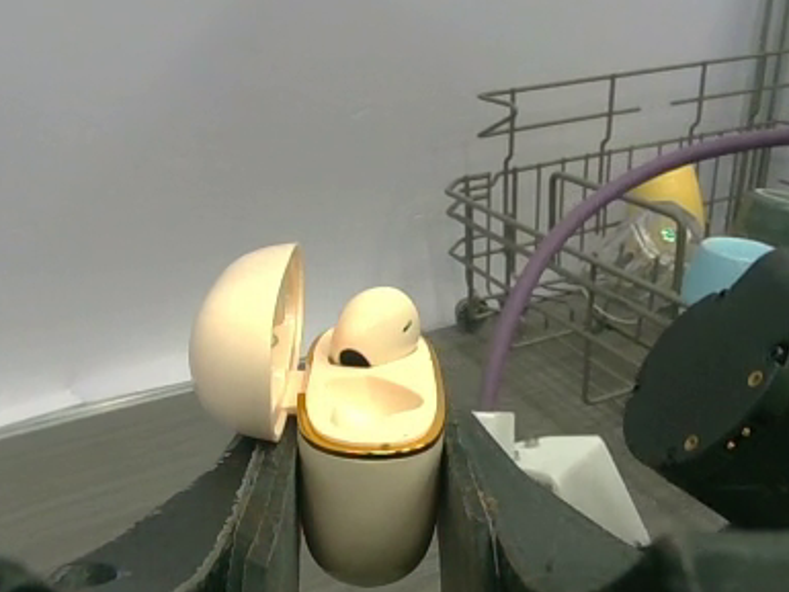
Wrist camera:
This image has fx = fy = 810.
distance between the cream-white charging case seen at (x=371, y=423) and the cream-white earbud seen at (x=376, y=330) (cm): 2.3
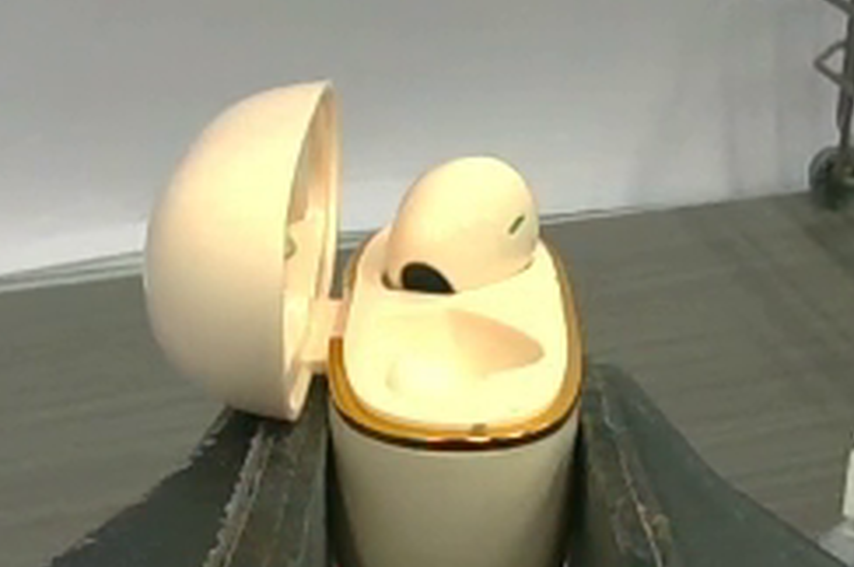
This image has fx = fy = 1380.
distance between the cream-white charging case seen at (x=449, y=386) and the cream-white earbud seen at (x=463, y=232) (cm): 2.3
